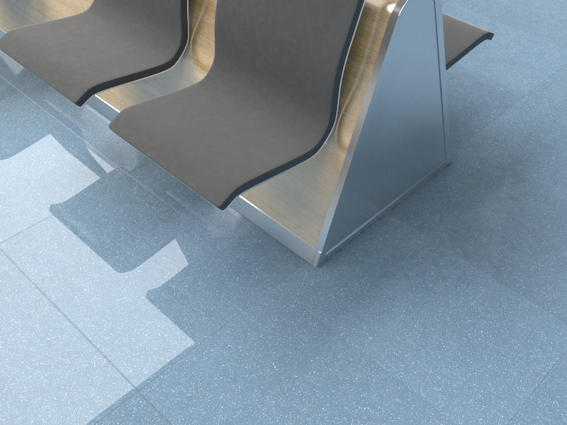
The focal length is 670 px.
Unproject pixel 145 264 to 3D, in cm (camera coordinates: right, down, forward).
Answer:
(-42, 16, 207)

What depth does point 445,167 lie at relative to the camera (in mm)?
2408

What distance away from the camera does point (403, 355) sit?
1820mm

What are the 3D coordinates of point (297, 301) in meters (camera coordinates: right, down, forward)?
(0.04, 0.26, 1.96)

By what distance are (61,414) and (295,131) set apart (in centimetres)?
97

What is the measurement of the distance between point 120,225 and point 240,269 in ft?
1.44

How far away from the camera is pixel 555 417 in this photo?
5.50 ft

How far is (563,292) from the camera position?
198 centimetres

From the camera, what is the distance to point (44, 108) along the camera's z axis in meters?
2.67

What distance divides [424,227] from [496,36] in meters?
1.41

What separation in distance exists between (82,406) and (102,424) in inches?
3.1

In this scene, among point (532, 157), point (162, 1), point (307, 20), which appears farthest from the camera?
point (532, 157)

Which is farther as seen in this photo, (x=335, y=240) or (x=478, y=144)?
(x=478, y=144)

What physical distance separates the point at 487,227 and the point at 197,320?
991mm

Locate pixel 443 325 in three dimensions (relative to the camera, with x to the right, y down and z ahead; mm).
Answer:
(457, 323, 1891)

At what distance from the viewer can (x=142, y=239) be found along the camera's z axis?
7.04 feet

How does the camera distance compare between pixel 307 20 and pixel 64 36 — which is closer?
pixel 307 20

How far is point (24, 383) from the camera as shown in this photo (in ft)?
5.79

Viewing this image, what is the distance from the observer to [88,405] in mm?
1720

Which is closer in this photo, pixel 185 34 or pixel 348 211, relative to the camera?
pixel 348 211

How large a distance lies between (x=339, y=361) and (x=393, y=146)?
2.21ft

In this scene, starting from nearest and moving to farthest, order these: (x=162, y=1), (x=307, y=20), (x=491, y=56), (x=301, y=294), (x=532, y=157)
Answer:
1. (x=307, y=20)
2. (x=301, y=294)
3. (x=162, y=1)
4. (x=532, y=157)
5. (x=491, y=56)

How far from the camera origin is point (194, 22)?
219cm
